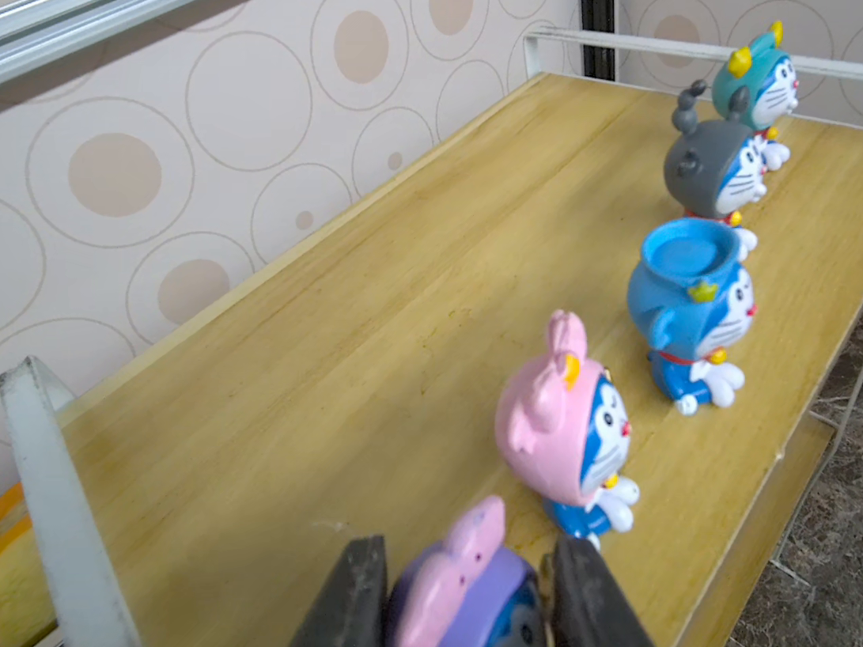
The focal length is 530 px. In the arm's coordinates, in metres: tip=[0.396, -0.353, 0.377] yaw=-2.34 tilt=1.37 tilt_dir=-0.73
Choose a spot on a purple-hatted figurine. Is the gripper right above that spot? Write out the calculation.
Purple-hatted figurine: at (471, 636)
Going straight down, the gripper lands at: (468, 562)
Offset right in the image ≈ 0.003 m
Offset up in the image ≈ -0.014 m
Image right, in the arm's axes = (cos(yaw), sin(yaw)) = (cos(-2.34), sin(-2.34)) = (-0.696, -0.718)
Image up, in the arm's axes = (-sin(yaw), cos(yaw)) = (0.718, -0.696)
Move = offset right * image right + offset up * image up = 0.003 * (-0.696, -0.718) + (-0.014) * (0.718, -0.696) = (-0.012, 0.008) m
New position = tip + move = (0.396, -0.353) + (-0.012, 0.008) = (0.384, -0.345) m
Distance to move = sqrt((-0.012)^2 + 0.008^2) = 0.014 m
Lined up (within 0.02 m)? 0.014 < 0.02, so yes
